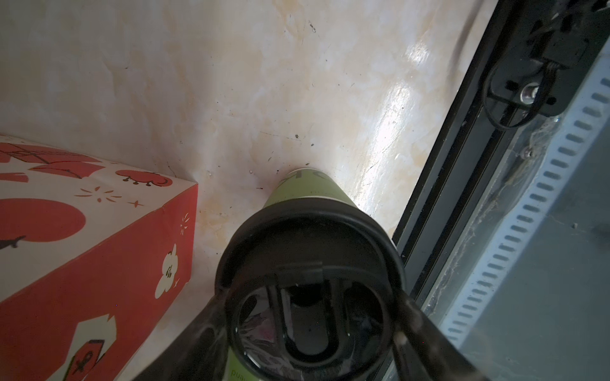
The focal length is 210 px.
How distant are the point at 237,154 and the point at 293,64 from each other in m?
0.089

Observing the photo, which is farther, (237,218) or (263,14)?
(237,218)

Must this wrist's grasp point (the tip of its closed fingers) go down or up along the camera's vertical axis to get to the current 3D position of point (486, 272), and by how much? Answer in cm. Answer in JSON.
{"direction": "down", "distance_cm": 4.2}

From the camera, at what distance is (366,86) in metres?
0.182

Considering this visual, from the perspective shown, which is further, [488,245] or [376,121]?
[488,245]

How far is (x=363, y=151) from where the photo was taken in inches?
7.79

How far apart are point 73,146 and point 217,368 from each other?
239mm

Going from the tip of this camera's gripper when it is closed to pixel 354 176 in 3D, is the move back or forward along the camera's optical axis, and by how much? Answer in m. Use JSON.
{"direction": "forward", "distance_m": 0.110}

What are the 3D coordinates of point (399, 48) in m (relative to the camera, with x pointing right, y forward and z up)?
(0.074, 0.174, 0.101)

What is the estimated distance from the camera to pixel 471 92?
0.182 m

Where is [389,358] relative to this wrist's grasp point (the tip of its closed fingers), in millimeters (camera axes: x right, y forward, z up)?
(102, 172, -156)

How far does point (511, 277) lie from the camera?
0.232m

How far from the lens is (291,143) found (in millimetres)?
196

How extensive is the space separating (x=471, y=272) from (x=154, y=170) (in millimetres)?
340

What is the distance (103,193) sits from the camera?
139mm

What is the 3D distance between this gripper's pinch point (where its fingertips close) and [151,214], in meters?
0.121

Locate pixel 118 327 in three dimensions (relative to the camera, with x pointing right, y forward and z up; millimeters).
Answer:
(-109, 122, -79)

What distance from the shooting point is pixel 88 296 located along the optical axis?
10.3 centimetres

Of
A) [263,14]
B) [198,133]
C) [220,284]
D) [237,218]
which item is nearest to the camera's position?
[220,284]

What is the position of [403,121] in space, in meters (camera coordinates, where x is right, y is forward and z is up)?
(0.085, 0.190, 0.050)

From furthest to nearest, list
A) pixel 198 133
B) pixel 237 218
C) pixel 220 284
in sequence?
1. pixel 237 218
2. pixel 198 133
3. pixel 220 284

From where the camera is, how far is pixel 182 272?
20.2cm

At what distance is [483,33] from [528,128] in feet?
0.281

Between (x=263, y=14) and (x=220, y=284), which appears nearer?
(x=220, y=284)

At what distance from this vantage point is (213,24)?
17.0 cm

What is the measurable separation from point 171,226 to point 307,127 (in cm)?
13.5

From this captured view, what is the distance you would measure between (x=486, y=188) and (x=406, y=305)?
0.186 m
